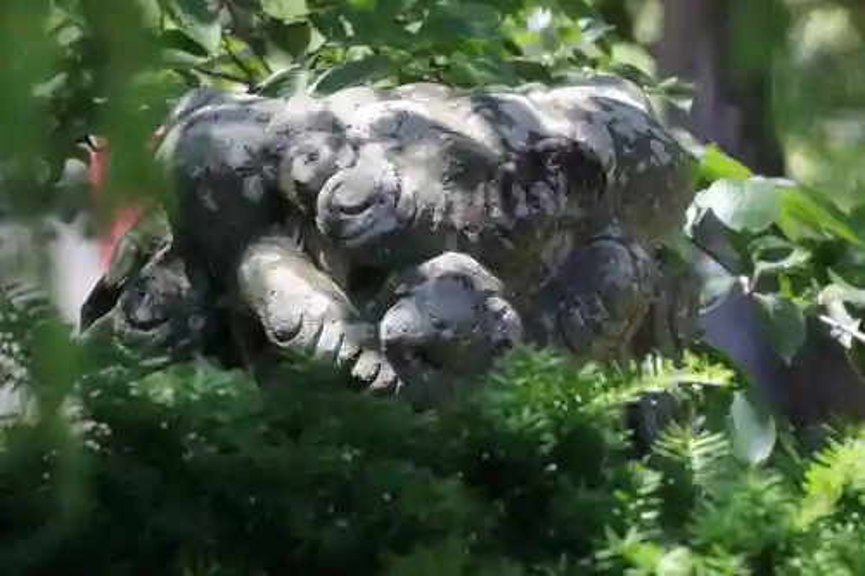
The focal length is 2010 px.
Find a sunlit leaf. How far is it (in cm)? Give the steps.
Location: (743, 203)
Edges: (696, 199), (779, 206)
Apparent size = sqrt((779 - 696)**2 + (206 - 199)**2) = 83 px
Real size ~ 8.4 cm
Distance = focal length * real size / apparent size = 2010 * 8.4 / 83 = 203.4 cm
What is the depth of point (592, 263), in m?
1.721
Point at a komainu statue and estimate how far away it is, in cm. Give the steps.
Location: (403, 232)
Edges: (118, 253), (684, 211)
Apparent size = sqrt((684 - 118)**2 + (253 - 211)**2) = 568 px
Real size ~ 47.4 cm
Distance = focal length * real size / apparent size = 2010 * 47.4 / 568 = 167.7 cm
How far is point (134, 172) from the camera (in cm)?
114.6
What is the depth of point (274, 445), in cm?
142.9
